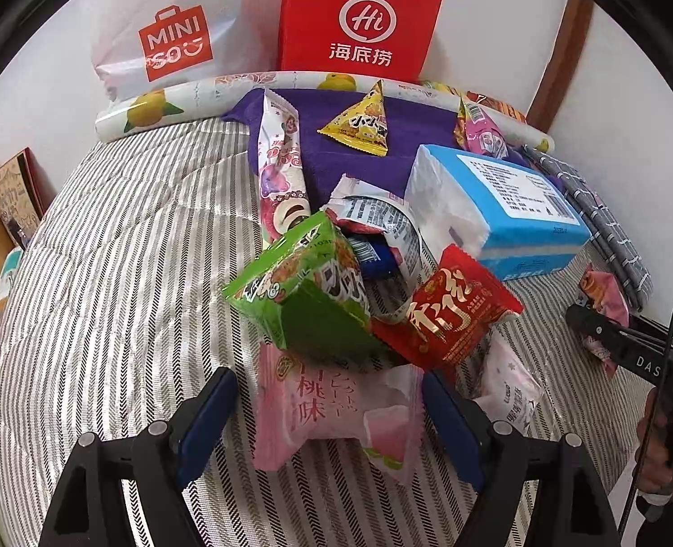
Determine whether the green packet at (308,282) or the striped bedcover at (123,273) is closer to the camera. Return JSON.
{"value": "green packet"}
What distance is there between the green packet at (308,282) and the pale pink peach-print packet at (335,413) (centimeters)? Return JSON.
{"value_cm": 5.5}
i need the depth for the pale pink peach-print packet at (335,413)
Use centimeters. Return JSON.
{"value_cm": 9.8}
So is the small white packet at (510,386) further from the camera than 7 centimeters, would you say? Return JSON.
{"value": true}
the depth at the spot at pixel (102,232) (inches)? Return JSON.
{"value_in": 6.2}
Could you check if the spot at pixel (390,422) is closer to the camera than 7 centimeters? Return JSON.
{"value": false}
